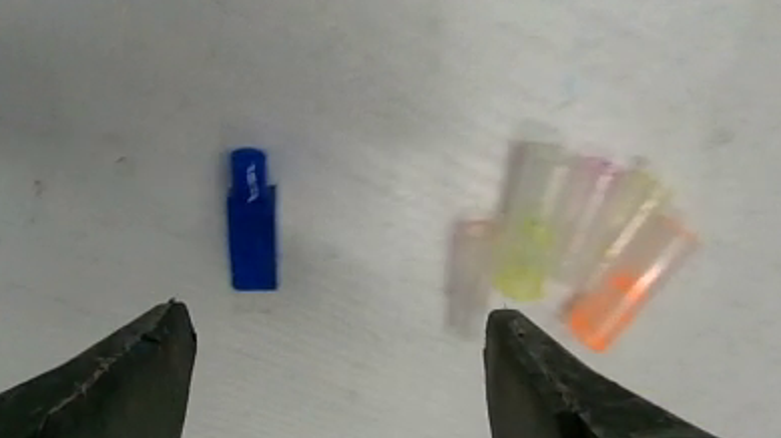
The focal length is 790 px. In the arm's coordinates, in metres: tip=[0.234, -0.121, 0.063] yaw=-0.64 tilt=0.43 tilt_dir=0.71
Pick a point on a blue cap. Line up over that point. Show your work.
Blue cap: pixel (253, 222)
Going straight down, the gripper lands at: (323, 210)
Offset right in the image ≈ -0.017 m
Offset up in the image ≈ -0.001 m
Image right, in the arm's axes = (cos(yaw), sin(yaw)) = (cos(-0.64), sin(-0.64)) = (0.802, -0.597)
Image up, in the arm's axes = (-sin(yaw), cos(yaw)) = (0.597, 0.802)
Move = offset right × image right + offset up × image up = -0.017 × (0.802, -0.597) + (-0.001) × (0.597, 0.802) = (-0.014, 0.009) m
Target = tip + move = (0.234, -0.121) + (-0.014, 0.009) = (0.220, -0.112) m
Length of the move = √((-0.014)² + 0.009²) = 0.017 m
Lined up before the move (within 0.02 m)? 0.017 < 0.02, so yes
